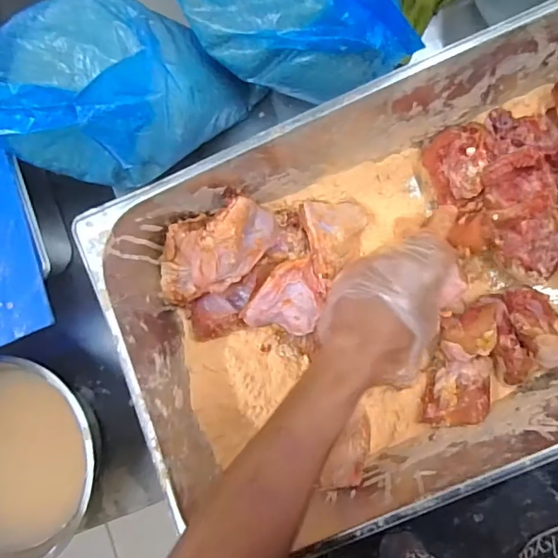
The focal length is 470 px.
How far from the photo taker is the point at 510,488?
12.82 inches

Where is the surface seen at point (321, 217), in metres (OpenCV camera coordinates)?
(0.048, -0.065, 0.496)

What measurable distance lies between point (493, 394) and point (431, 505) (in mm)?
165

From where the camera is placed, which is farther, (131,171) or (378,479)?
(131,171)

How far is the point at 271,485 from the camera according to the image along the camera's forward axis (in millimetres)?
315

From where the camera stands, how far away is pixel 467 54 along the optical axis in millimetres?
367

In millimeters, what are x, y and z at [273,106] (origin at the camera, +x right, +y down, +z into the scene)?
(-3, -203, 555)

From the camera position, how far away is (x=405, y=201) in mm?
509

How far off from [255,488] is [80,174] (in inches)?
14.73

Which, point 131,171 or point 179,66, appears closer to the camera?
point 179,66

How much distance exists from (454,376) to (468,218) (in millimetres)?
156

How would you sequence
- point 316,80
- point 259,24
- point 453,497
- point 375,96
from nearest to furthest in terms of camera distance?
point 453,497, point 375,96, point 259,24, point 316,80

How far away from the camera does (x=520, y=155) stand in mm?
414

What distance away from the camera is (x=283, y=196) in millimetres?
497

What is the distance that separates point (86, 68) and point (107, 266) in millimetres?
199

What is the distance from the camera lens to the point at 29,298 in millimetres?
490

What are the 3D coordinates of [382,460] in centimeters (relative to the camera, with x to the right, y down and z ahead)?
(10.2, 17.4, 45.3)

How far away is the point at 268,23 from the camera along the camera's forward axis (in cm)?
42.9

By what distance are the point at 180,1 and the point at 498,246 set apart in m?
0.373

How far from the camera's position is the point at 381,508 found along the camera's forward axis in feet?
1.201

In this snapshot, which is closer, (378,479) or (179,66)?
(378,479)

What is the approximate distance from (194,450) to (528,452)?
0.907ft

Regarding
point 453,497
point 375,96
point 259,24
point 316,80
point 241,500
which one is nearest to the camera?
point 241,500
